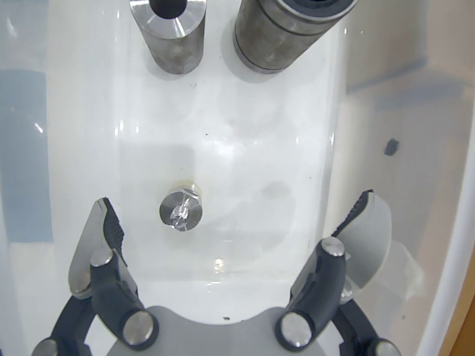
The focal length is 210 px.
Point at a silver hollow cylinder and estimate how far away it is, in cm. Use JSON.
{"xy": [169, 18], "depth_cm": 10.9}
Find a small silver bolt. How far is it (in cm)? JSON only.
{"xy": [180, 212], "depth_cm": 11.7}
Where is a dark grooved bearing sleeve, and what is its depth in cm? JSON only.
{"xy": [295, 14], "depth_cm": 8.8}
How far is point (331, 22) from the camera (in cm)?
9.2
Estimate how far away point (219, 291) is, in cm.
18.6
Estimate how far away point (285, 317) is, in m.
0.06
